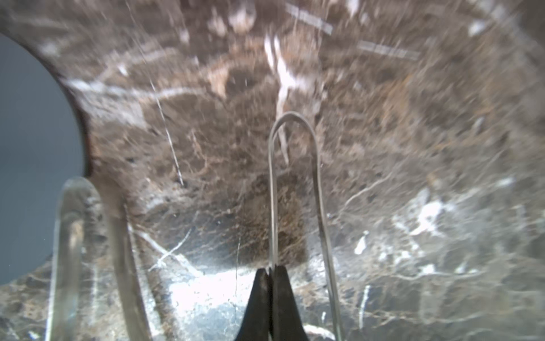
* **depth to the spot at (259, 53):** 11.2 cm
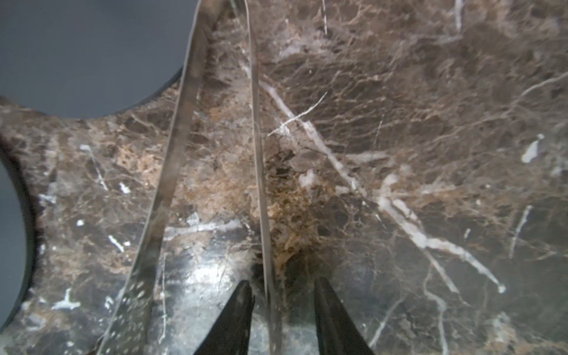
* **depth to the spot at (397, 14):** 9.5 cm
